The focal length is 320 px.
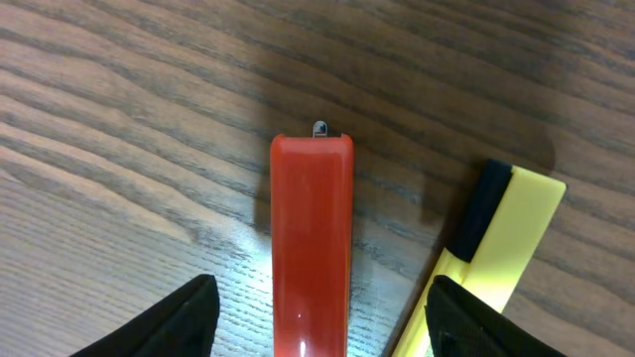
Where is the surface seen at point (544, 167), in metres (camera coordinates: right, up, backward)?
(0.074, 0.004, -0.106)

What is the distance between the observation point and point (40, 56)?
0.117 metres

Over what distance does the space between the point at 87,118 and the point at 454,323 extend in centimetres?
14.0

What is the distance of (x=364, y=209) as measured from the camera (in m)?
0.115

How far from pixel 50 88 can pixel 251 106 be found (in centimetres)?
7.8

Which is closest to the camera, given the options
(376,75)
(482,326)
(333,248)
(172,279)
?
(482,326)

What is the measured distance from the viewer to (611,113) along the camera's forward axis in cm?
10.0

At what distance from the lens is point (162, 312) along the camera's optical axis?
0.226ft

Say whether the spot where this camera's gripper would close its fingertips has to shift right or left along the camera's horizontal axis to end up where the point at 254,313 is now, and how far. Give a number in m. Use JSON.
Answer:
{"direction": "left", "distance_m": 0.025}

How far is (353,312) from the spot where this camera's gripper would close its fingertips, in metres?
0.038

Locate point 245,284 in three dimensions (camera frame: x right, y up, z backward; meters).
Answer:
(-0.029, -0.042, -0.128)

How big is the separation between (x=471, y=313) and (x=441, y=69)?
72 mm

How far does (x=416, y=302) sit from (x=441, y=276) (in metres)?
0.036

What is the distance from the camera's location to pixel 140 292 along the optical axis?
13.5cm

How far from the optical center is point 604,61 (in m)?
0.097

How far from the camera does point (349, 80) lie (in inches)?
4.18

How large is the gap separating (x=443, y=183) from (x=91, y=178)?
0.133 metres

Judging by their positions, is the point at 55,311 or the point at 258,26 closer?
the point at 258,26

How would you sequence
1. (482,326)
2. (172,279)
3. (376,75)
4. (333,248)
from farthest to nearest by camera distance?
(172,279) > (376,75) > (333,248) > (482,326)

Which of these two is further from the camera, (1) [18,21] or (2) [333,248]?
(1) [18,21]

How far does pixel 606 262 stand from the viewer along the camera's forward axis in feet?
0.363

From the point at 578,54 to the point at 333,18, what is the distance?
7.6 cm

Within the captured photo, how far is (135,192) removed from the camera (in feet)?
0.411

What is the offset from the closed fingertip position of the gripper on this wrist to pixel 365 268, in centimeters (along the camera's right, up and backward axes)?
(1.8, 0.0, -2.5)

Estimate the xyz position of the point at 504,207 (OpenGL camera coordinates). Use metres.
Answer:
(0.054, -0.008, -0.093)

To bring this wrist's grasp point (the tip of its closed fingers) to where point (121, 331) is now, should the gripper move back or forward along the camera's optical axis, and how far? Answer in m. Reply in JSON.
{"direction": "back", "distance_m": 0.034}
